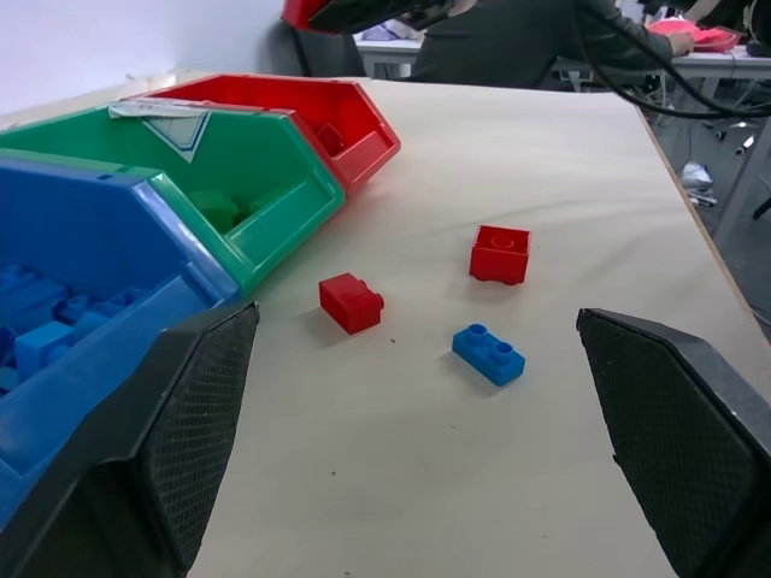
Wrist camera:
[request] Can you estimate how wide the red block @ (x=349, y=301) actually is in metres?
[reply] around 0.023 m
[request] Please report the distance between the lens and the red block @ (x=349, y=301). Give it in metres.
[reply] around 0.231 m
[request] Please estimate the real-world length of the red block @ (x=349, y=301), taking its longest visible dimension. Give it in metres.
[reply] around 0.034 m
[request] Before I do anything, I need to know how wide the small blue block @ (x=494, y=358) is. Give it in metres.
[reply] around 0.016 m
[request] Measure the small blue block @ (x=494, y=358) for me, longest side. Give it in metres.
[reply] around 0.032 m
